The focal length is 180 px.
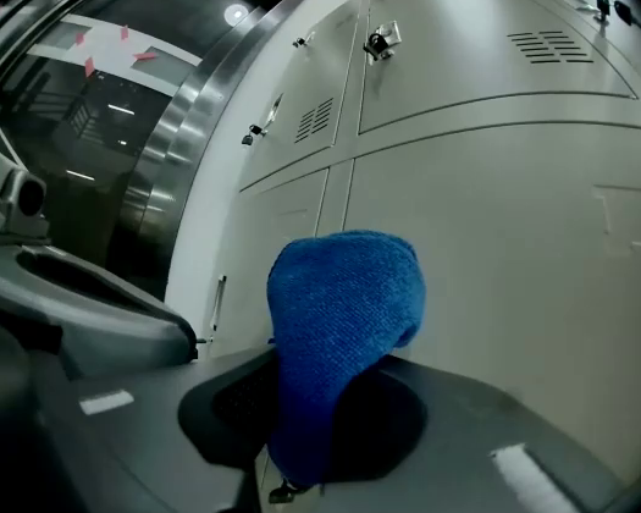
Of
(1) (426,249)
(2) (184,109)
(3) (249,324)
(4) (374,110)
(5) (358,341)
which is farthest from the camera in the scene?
(2) (184,109)

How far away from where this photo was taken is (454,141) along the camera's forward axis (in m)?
0.102

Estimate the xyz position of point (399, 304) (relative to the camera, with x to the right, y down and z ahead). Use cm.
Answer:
(3.2, 1.9, 7.0)

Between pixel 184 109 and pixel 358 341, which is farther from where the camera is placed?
pixel 184 109

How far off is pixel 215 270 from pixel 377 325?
1.287 ft

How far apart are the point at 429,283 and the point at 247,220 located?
0.286 m

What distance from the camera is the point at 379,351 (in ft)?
0.211

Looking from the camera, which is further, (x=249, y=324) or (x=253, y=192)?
(x=253, y=192)

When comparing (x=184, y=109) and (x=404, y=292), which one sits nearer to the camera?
(x=404, y=292)

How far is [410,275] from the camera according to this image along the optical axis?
0.075 metres

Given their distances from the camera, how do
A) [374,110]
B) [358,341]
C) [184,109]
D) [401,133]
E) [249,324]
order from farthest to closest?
[184,109] > [249,324] > [374,110] > [401,133] > [358,341]

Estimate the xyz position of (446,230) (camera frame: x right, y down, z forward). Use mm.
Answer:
(76, -16, 100)

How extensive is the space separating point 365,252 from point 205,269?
16.45 inches

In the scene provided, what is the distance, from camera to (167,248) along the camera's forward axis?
0.313 m

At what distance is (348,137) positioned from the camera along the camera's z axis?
0.175m

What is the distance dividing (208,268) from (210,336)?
15.6 cm

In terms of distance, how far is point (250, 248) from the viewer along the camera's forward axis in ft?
0.876

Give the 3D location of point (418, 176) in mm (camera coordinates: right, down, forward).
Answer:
(70, -57, 118)

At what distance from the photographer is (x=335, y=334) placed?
0.066m

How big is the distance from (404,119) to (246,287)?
272mm

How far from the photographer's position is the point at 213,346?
30.1 cm

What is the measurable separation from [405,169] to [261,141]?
36.2cm

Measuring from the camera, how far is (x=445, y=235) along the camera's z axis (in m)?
0.100
